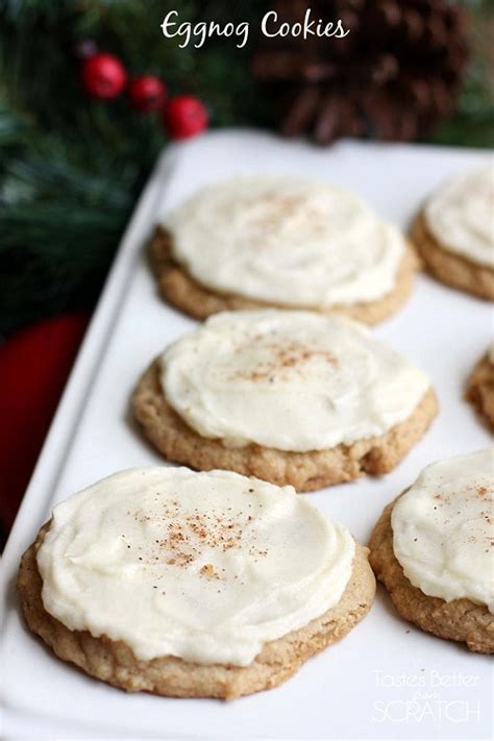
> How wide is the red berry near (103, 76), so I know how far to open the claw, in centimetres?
~1.4cm
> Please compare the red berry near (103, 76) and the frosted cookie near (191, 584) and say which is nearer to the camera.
The frosted cookie
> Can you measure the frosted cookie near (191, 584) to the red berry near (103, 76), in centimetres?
~21.6cm
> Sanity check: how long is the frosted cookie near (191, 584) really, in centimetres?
~7.7cm
